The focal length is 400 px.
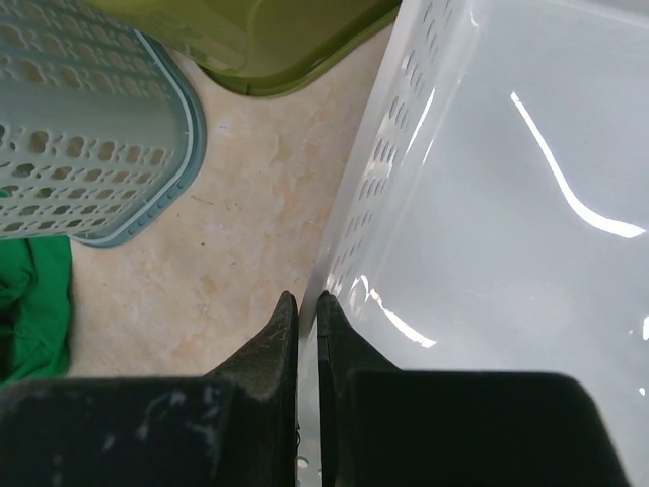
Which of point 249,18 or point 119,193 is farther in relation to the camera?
point 119,193

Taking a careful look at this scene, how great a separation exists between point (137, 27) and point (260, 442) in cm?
21.7

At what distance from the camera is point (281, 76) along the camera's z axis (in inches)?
11.43

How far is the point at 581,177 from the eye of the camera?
8.50 inches

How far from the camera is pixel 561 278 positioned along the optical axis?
22.8cm

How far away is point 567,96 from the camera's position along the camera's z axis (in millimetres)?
211

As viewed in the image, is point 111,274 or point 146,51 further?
point 111,274

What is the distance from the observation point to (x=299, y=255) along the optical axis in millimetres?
329

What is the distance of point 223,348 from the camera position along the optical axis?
0.372 metres

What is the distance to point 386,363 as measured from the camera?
8.4 cm

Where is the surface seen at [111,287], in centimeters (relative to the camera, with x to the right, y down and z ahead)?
(-21.8, 4.2, 40.4)

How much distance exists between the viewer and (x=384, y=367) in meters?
0.079

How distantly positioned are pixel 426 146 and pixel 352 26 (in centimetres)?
10.3

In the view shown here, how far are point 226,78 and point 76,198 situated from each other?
148 millimetres

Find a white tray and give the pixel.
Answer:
(395, 162)

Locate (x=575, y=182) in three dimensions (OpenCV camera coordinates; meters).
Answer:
(0.139, -0.036, 0.218)

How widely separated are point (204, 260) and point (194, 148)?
0.099 meters

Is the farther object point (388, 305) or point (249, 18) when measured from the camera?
point (388, 305)
